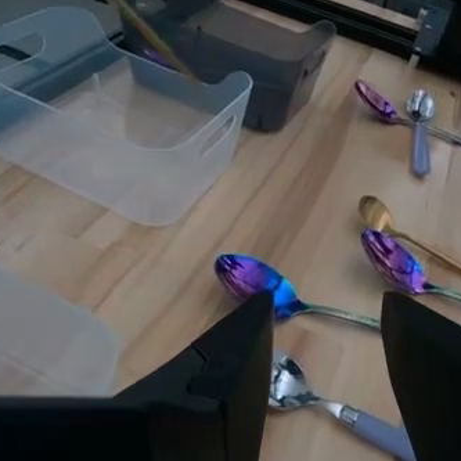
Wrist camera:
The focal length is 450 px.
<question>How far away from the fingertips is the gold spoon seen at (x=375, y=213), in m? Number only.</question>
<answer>0.284</answer>
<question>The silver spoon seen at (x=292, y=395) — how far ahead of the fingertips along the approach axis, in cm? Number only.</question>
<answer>12.4</answer>
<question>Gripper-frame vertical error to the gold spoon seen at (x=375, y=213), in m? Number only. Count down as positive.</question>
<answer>0.056</answer>
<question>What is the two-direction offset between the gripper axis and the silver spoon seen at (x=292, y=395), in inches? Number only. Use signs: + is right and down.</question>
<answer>[-0.4, 4.9]</answer>
